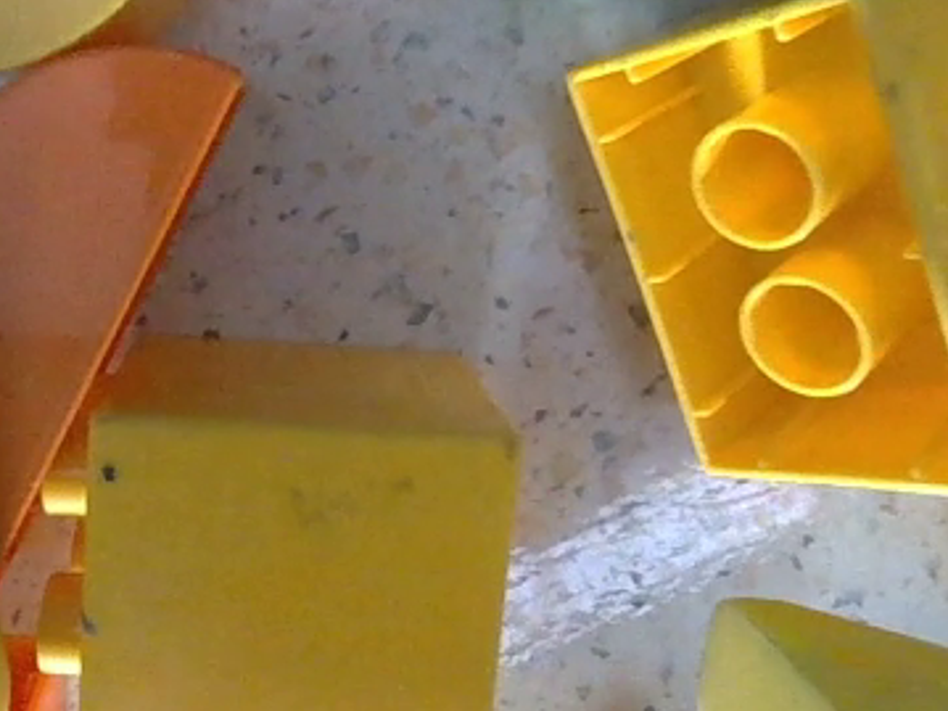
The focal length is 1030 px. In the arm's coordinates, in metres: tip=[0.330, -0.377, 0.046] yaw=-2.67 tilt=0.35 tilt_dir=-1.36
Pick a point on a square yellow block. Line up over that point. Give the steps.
Square yellow block: at (302, 508)
Spot straight below the gripper: (348, 647)
Offset right in the picture ≈ -0.004 m
Offset up in the picture ≈ 0.013 m
Picture right, in the arm's axes = (cos(yaw), sin(yaw)) = (cos(-2.67), sin(-2.67)) = (-0.891, -0.454)
Picture up, in the arm's axes = (-sin(yaw), cos(yaw)) = (0.454, -0.891)
Move = offset right × picture right + offset up × picture up = -0.004 × (-0.891, -0.454) + 0.013 × (0.454, -0.891) = (0.009, -0.010) m
Target = tip + move = (0.330, -0.377) + (0.009, -0.010) = (0.339, -0.387) m
Length of the move = √(0.009² + (-0.010)²) = 0.013 m
Lined up before moving (within 0.02 m)? 0.013 < 0.02, so yes
